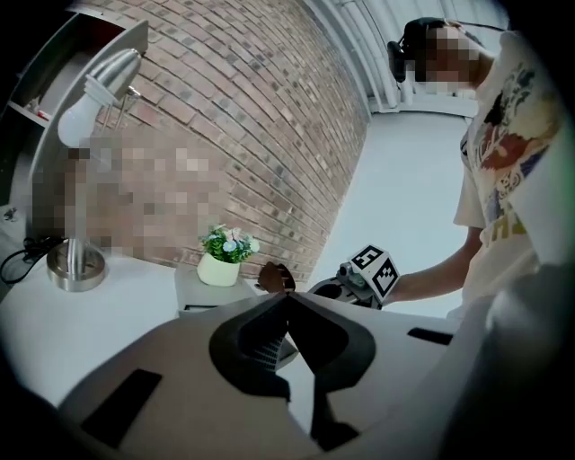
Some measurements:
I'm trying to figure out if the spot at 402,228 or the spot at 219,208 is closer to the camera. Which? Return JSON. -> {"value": "spot at 219,208"}
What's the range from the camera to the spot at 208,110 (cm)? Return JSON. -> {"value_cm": 32.0}
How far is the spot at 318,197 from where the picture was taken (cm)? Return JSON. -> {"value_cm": 83.9}
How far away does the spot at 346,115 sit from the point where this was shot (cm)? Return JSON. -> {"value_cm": 81.3}
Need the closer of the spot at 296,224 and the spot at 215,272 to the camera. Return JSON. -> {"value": "spot at 215,272"}
